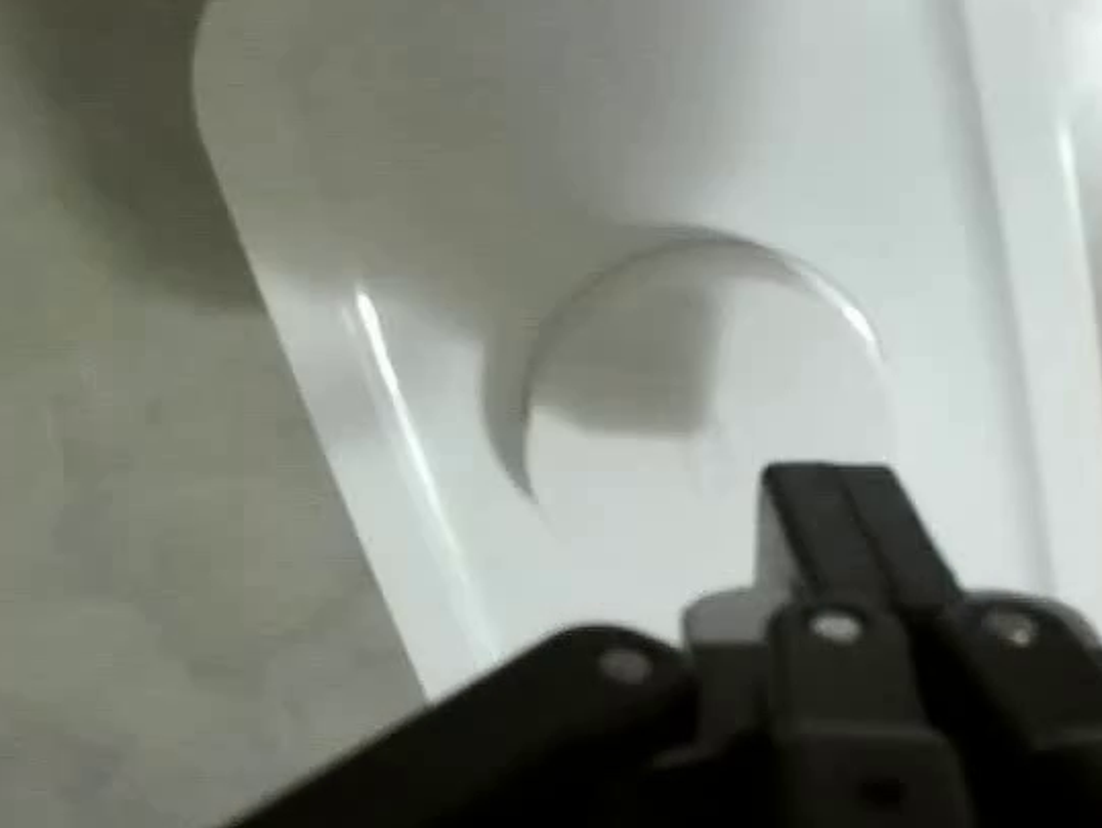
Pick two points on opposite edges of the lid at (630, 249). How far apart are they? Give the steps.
Physical span ≈ 10.2 cm
Edge pixels: (266, 300), (1075, 188)
Span in the image = sqrt((1075 - 266)^2 + (300 - 188)^2) = 817 px
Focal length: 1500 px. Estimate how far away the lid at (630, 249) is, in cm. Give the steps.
Distance from the camera = focal length * physical span / span in the image = 1500 * 10.2 / 817 = 18.7 cm
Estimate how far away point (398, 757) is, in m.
0.11
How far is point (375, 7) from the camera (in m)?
0.18
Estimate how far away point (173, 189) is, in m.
0.37
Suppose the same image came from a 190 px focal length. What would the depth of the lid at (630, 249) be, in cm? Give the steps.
Distance from the camera = focal length * physical span / span in the image = 190 * 10.2 / 817 = 2.4 cm
